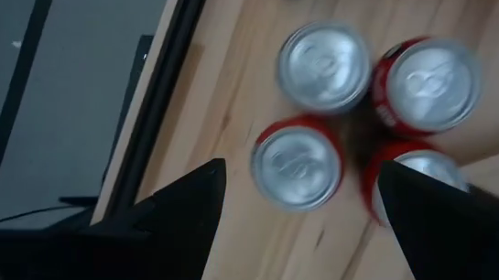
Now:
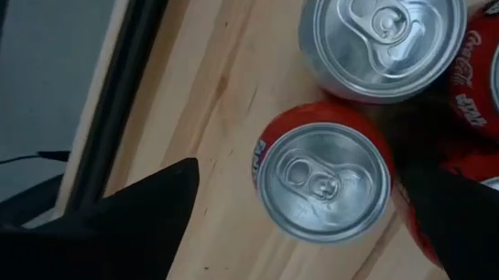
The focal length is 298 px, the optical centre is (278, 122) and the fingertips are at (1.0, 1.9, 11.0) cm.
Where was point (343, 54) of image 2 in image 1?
[302, 85]
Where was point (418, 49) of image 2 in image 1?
[347, 78]
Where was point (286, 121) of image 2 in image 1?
[270, 129]
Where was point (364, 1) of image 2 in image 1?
[310, 54]
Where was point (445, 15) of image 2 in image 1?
[358, 57]
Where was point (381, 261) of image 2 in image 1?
[365, 257]
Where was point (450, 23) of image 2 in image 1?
[361, 62]
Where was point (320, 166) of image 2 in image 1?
[294, 156]
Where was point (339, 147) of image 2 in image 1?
[305, 144]
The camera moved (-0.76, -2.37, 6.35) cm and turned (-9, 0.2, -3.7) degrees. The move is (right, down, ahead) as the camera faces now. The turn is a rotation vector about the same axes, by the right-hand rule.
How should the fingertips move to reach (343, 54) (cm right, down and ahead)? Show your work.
In image 1: (302, 85)
Lens distortion: small
Without the rotation = (302, 85) rotated by (9, -0.2, 3.7) degrees = (306, 38)
Parallax in x = 306 - 343 = -37 px
Pixels from centre = 306 - 278 = 28 px
Depth = (focal length × move right - pixels from centre × move ahead) / parallax = (298 × (-0.76) - 28 × 6.35) / (-37) = (-226.48 - 177.8) / (-37) = -404.28 / (-37) = 10.9 cm
Right of the camera = (x - centre x) × depth / focal length = (343 - 278) × 10.9 / 298 = 2.4 cm
Down from the camera = (y - centre y) × depth / focal length = (54 - 122) × 10.9 / 298 = -2.5 cm
From the fingertips = (right, down, depth) - fingertips = (2.4, -2.5, 10.9) - (1.0, 1.9, 11.0) = (1.4, -4.4, -0.1) cm
Between the fingers? no
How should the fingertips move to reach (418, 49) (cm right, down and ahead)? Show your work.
In image 1: (347, 78)
Lens distortion: small
Without the rotation = (347, 78) rotated by (9, -0.2, 3.7) degrees = (353, 33)
Parallax in x = 353 - 418 = -65 px
Pixels from centre = 353 - 278 = 75 px
Depth = (focal length × move right - pixels from centre × move ahead) / parallax = (298 × (-0.76) - 75 × 6.35) / (-65) = (-226.48 - 476.25) / (-65) = -702.73 / (-65) = 10.8 cm
Right of the camera = (x - centre x) × depth / focal length = (418 - 278) × 10.8 / 298 = 5.1 cm
Down from the camera = (y - centre y) × depth / focal length = (49 - 122) × 10.8 / 298 = -2.6 cm
From the fingertips = (right, down, depth) - fingertips = (5.1, -2.6, 10.8) - (1.0, 1.9, 11.0) = (4.1, -4.5, -0.2) cm
Between the fingers? no
